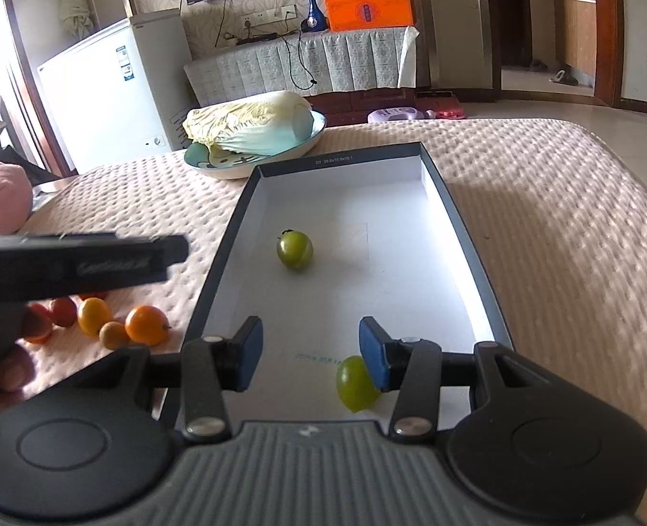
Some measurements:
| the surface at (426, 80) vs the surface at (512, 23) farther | surface at (512, 23) |
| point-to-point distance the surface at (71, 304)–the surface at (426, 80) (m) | 2.1 |
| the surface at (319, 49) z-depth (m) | 1.5 |
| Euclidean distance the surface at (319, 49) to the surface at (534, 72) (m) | 2.1 |
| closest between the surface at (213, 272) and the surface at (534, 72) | surface at (213, 272) |
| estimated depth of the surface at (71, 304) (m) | 0.3 |
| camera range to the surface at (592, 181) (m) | 0.3 |
